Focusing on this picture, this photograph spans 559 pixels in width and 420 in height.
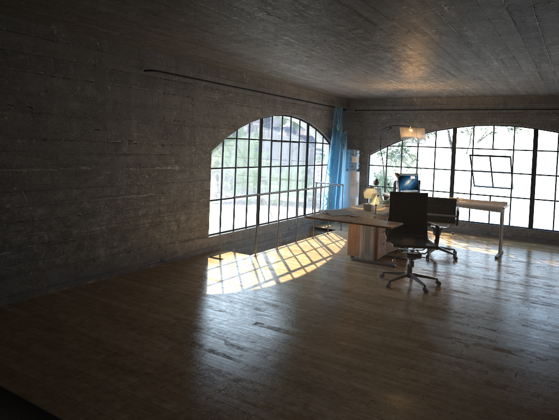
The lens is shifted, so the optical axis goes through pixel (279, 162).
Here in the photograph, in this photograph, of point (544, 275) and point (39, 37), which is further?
point (544, 275)

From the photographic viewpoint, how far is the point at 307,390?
2954 mm

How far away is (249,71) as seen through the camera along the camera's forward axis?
6768 mm

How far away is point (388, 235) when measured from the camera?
531cm

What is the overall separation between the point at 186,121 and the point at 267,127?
32713mm

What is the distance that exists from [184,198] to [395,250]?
122 inches

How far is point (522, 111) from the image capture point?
8.40 meters

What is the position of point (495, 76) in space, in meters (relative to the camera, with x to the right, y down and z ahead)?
(2.87, -1.14, 6.40)

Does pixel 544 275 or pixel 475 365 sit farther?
pixel 544 275

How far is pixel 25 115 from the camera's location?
4310 millimetres

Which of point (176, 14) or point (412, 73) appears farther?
point (412, 73)

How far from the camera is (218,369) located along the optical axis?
3187 millimetres

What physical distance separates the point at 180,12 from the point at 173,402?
2.78m

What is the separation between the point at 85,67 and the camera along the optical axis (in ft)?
15.8

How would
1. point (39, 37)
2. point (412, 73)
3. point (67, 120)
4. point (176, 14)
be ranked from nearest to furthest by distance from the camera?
1. point (176, 14)
2. point (39, 37)
3. point (67, 120)
4. point (412, 73)

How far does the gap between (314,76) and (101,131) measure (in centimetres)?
323

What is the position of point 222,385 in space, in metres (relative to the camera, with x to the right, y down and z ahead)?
(-0.35, 1.37, 2.98)

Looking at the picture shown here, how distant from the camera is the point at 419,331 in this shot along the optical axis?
4003 mm

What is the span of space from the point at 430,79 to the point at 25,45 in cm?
512

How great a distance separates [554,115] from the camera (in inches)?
321

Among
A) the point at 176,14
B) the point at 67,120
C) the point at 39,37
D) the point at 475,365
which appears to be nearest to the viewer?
the point at 475,365

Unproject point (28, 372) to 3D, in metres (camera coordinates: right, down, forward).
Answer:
(-1.59, 1.32, 3.04)

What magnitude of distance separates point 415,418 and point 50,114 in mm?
3909
